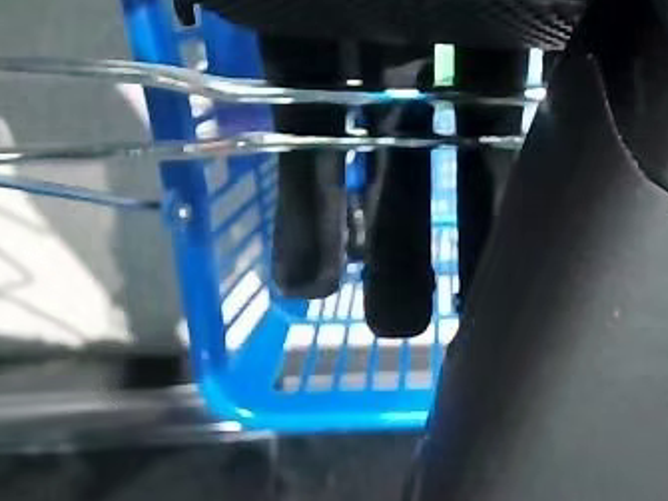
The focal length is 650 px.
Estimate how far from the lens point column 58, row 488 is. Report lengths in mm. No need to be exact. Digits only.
608
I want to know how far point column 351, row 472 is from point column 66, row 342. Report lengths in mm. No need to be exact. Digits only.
304
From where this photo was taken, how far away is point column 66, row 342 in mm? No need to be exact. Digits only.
701
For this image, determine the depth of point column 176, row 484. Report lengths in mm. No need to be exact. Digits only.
618
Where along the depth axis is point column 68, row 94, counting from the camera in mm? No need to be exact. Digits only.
616
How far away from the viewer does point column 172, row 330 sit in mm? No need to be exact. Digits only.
707
